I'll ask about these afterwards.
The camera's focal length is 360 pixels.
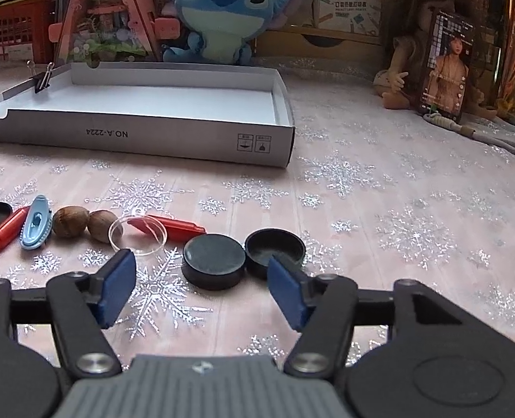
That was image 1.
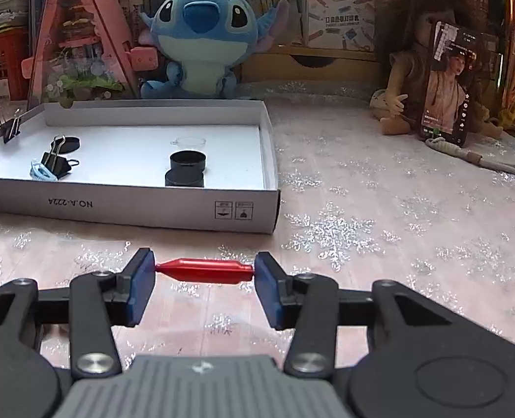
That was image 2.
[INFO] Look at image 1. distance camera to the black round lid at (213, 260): 0.184 meters
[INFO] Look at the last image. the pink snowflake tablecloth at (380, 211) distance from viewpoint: 0.295 meters
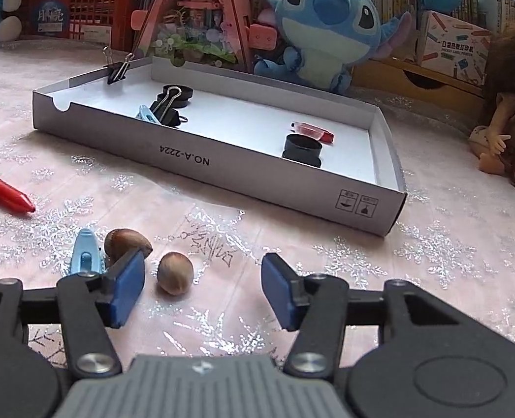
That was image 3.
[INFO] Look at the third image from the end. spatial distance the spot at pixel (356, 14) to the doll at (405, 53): 0.126 meters
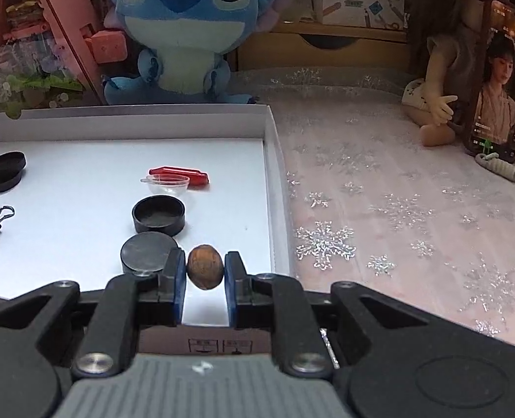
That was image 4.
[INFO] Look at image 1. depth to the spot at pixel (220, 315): 0.166 meters
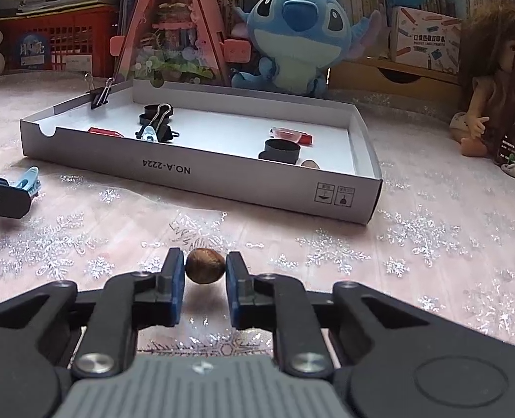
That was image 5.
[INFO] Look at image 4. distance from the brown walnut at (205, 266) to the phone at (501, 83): 0.353 meters
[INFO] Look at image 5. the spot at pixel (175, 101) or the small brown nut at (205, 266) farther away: The spot at pixel (175, 101)
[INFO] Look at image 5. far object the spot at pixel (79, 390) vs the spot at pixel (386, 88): The spot at pixel (386, 88)
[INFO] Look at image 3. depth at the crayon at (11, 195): 0.179 meters
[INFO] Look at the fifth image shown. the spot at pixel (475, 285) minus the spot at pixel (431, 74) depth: -0.325 meters
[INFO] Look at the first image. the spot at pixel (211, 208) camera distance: 0.238 meters
